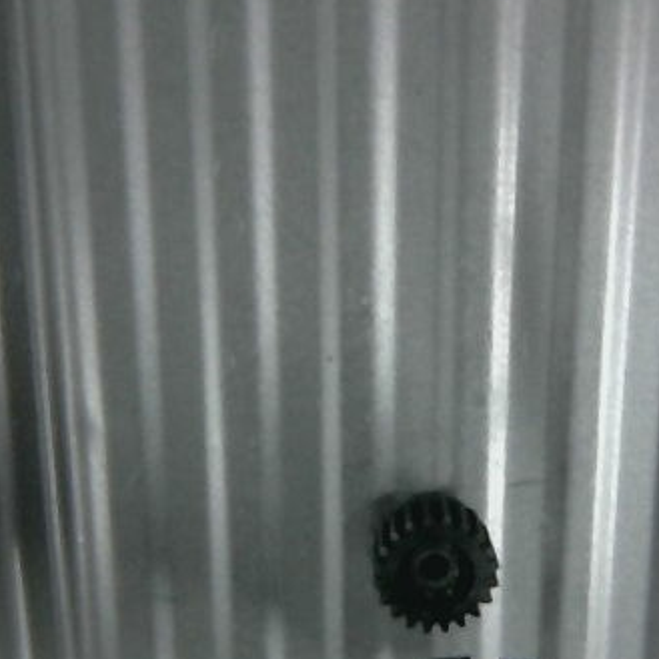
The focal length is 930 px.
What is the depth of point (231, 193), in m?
0.152
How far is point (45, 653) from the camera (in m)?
0.169
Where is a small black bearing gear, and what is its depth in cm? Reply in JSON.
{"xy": [433, 549], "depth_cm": 15.9}
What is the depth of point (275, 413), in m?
0.161
